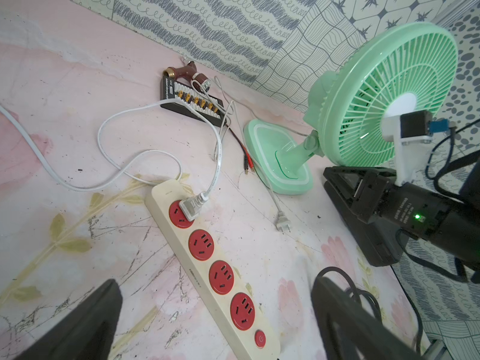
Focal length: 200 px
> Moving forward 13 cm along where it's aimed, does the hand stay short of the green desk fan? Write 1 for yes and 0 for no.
1
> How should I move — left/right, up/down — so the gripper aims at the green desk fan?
right: 23.9 cm and up: 7.3 cm
